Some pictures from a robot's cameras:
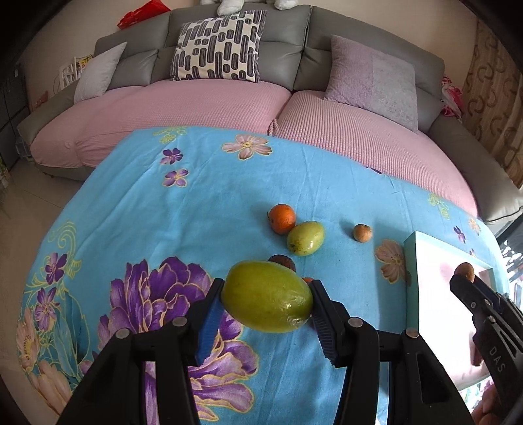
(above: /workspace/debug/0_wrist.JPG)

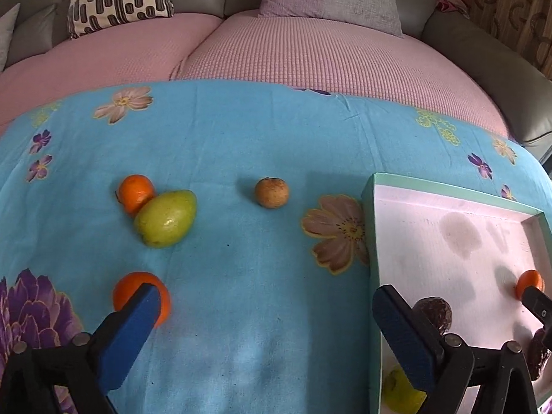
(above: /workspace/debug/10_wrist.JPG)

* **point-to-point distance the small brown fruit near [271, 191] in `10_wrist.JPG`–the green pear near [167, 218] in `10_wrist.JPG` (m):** 0.078
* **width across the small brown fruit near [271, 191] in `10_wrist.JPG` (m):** 0.027
